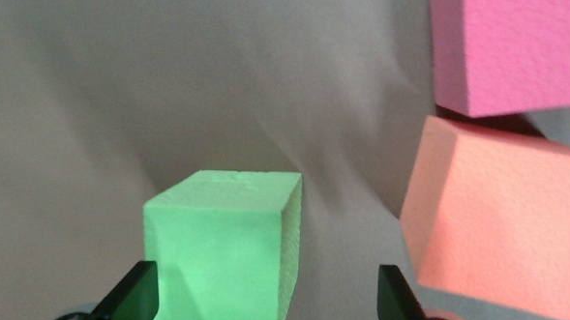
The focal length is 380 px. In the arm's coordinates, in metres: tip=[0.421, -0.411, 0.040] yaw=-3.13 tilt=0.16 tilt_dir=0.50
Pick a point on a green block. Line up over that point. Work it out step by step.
Green block: pixel (226, 255)
Going straight down, the gripper lands at: (268, 284)
Offset right in the image ≈ -0.014 m
Offset up in the image ≈ 0.019 m
Image right, in the arm's axes = (cos(yaw), sin(yaw)) = (cos(-3.13), sin(-3.13)) = (-1.000, -0.012)
Image up, in the arm's axes = (-sin(yaw), cos(yaw)) = (0.012, -1.000)
Move = offset right × image right + offset up × image up = -0.014 × (-1.000, -0.012) + 0.019 × (0.012, -1.000) = (0.014, -0.019) m
New position = tip + move = (0.421, -0.411) + (0.014, -0.019) = (0.435, -0.430) m
Distance to move = √(0.014² + (-0.019)²) = 0.024 m
Lined up before moving (within 0.02 m)? 0.024 ≥ 0.02, so no
